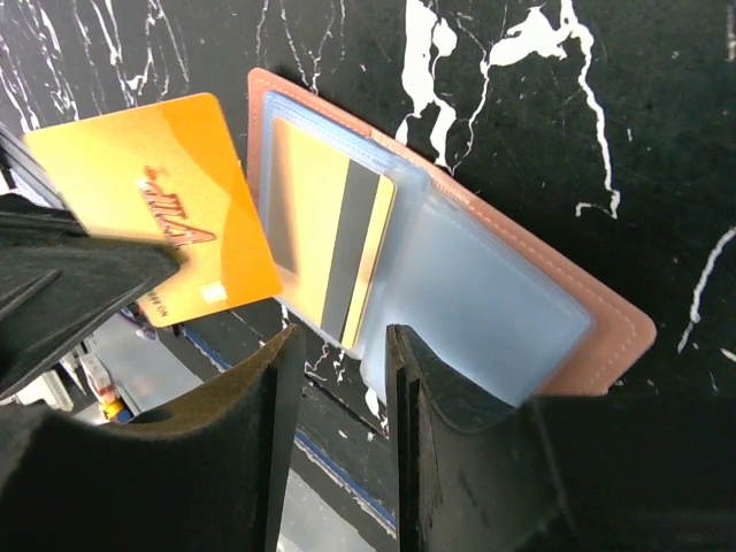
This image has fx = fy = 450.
Does the gap between the lens and pixel (199,25) exceed 3.2 inches? Yes.
What's the z-distance of pixel (588,515) from the camera? (in inches) Maybe 1.2 inches.
What's the range from the camera to pixel (237,77)? (in inches) I'd say 7.3 inches.
Determine the distance from pixel (429,309) to pixel (588,515). (in inches) 4.9 inches or so.
which is deeper pixel (263,429) or pixel (429,309) That would be pixel (429,309).
